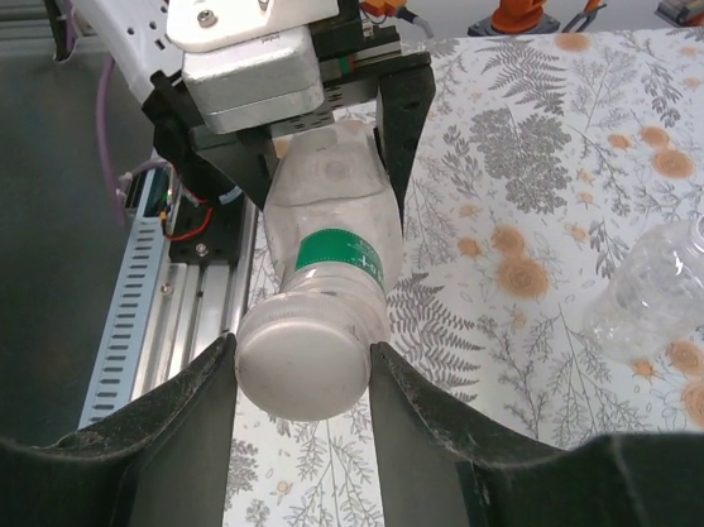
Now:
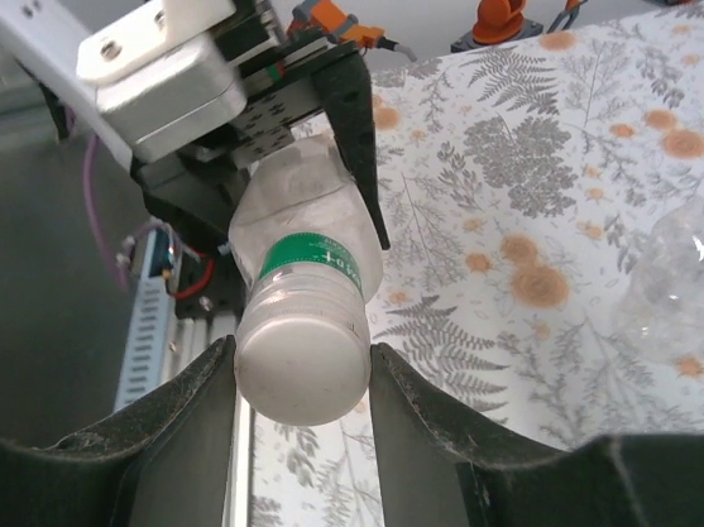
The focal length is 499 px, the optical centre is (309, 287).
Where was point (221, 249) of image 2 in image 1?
[222, 198]
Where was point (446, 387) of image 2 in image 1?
[426, 360]
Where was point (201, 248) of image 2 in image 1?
[202, 194]
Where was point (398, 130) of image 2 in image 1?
hidden
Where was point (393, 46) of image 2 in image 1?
[413, 18]
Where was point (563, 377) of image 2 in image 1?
[532, 364]
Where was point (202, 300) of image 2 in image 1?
[199, 246]
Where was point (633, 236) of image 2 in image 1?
[614, 244]
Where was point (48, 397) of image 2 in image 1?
[32, 322]
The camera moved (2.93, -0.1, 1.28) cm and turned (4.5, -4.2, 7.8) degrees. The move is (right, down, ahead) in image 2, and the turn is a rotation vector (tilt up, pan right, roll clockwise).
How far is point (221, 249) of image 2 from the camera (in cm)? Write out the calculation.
Same point in image 1: (222, 198)
Lens distortion: small
Corrected for the turn = (222, 198) rotated by (-4.5, 4.2, -7.8) degrees = (251, 248)
Shift in x = 251 - 221 = 30 px
Pixels from centre = 251 - 309 = -58 px
Depth = (focal length * move right - pixels from centre * move ahead) / shift = (499 * 2.93 - (-58) * 1.28) / 30 = (1462.07 - (-74.24)) / 30 = 1536.31 / 30 = 51.2 cm
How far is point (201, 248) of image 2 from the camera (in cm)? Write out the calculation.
Same point in image 1: (202, 194)
Lens distortion: small
Corrected for the turn = (202, 194) rotated by (-4.5, 4.2, -7.8) degrees = (232, 247)
Shift in x = 232 - 201 = 31 px
Pixels from centre = 232 - 309 = -77 px
Depth = (focal length * move right - pixels from centre * move ahead) / shift = (499 * 2.93 - (-77) * 1.28) / 31 = (1462.07 - (-98.56)) / 31 = 1560.63 / 31 = 50.3 cm
